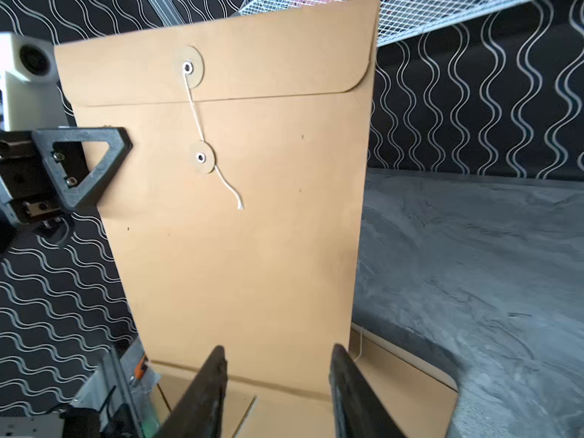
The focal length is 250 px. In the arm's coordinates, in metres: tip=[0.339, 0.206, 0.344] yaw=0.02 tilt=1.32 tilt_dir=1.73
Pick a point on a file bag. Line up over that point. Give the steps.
File bag: pixel (242, 231)
Where the gripper would land: below the picture
Offset right in the picture ≈ -0.049 m
Offset up in the picture ≈ 0.108 m
Picture right, in the arm's axes = (cos(yaw), sin(yaw)) = (cos(0.02), sin(0.02)) = (1.000, 0.020)
Picture up, in the arm's axes = (-sin(yaw), cos(yaw)) = (-0.020, 1.000)
Move = offset right × picture right + offset up × picture up = -0.049 × (1.000, 0.020) + 0.108 × (-0.020, 1.000) = (-0.051, 0.107) m
Target = tip + move = (0.339, 0.206) + (-0.051, 0.107) = (0.288, 0.313) m
Length of the move = √((-0.051)² + 0.107²) = 0.119 m
Lined up before the move (within 0.02 m)? 0.119 ≥ 0.02, so no
